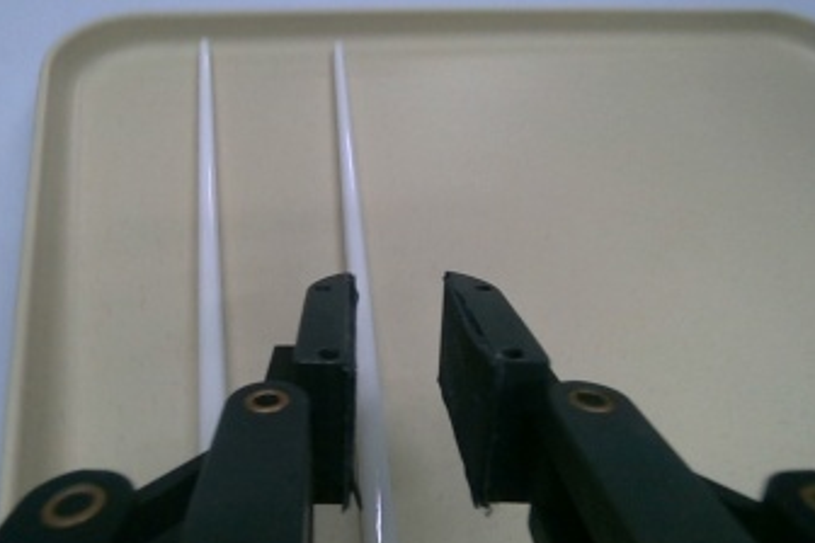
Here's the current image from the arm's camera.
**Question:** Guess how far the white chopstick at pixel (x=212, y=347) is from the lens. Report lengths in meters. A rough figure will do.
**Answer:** 0.14

